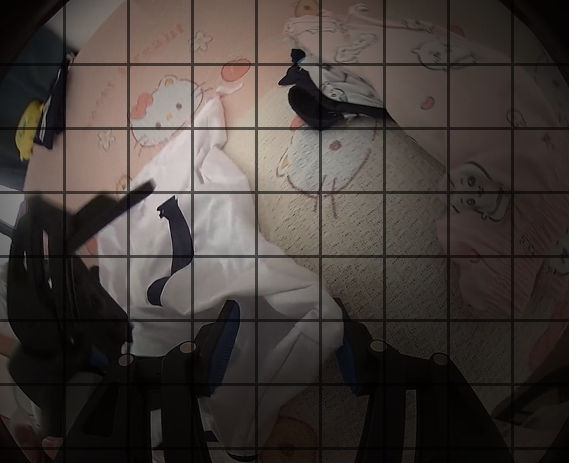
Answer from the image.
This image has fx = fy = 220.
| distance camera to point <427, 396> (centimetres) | 5.0 |
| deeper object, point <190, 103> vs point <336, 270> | point <190, 103> |
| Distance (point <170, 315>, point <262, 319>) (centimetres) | 6.4 |
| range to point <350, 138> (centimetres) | 16.4 |
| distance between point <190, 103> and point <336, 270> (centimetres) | 45.4 |
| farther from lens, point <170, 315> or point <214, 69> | point <214, 69> |
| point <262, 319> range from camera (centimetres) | 12.5 |
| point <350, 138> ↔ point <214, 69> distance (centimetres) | 38.9 |
